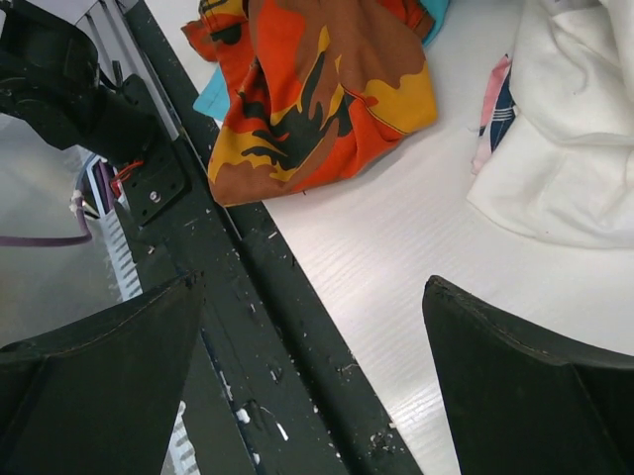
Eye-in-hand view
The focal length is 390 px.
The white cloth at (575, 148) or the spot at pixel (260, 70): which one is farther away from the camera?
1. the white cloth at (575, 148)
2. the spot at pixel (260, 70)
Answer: 2
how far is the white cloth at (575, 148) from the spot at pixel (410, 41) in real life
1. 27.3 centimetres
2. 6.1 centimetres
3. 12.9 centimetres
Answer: 3
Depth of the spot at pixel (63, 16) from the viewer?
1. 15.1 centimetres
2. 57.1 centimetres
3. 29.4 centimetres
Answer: 2
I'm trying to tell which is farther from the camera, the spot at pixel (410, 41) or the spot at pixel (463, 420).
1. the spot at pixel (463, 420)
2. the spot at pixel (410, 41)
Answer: 2
